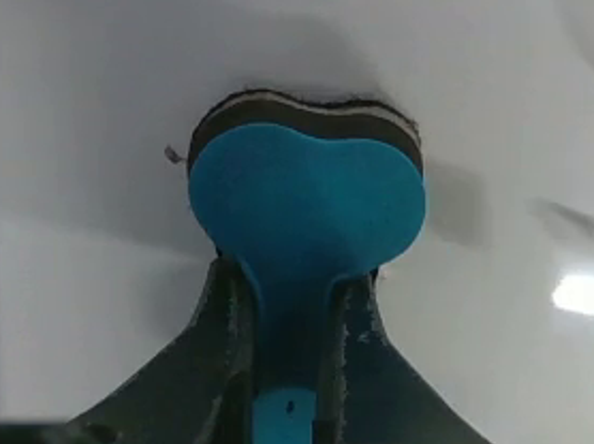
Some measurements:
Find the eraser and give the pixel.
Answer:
(306, 199)
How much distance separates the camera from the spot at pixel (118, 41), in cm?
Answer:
Looks like 14.7 cm.
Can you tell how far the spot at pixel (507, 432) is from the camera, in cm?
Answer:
About 16.4 cm from the camera.
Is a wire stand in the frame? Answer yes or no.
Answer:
No
